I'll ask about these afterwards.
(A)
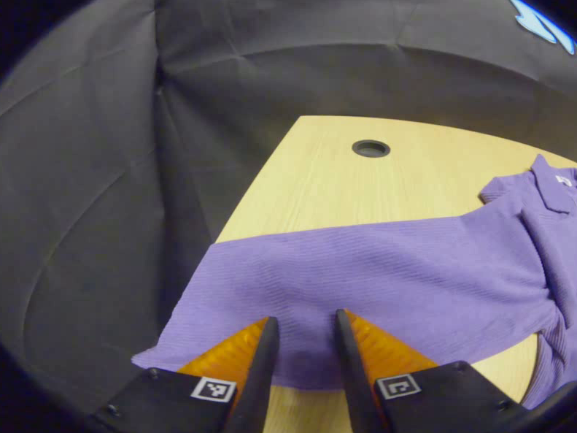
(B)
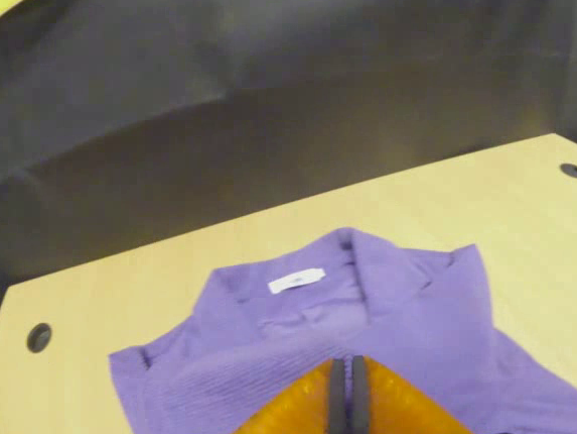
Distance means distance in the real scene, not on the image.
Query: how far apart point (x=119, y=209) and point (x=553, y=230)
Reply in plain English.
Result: Around 0.590 metres.
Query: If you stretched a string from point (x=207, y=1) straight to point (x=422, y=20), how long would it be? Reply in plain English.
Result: The distance is about 0.277 metres.
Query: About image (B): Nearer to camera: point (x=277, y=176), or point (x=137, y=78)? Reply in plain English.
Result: It's point (x=137, y=78).
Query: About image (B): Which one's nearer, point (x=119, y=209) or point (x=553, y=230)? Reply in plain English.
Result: Looks like point (x=553, y=230).
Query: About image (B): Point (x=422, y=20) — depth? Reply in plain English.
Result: Somewhere near 0.330 metres.
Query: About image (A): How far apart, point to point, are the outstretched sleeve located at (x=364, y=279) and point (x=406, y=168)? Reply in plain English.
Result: They're about 0.201 metres apart.
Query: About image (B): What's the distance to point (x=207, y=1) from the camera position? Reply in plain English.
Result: Point (x=207, y=1) sits about 0.270 metres away.
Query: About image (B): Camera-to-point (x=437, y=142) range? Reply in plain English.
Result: Depth: 0.466 metres.
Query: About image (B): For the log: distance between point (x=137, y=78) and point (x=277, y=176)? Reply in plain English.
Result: Straight line: 0.244 metres.
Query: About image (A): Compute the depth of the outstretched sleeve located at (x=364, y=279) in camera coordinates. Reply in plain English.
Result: The outstretched sleeve located at (x=364, y=279) sits about 0.155 metres away.
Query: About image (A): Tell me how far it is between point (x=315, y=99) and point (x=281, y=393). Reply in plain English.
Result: Straight line: 0.543 metres.
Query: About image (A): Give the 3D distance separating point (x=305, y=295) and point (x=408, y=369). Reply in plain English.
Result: 0.094 metres or so.
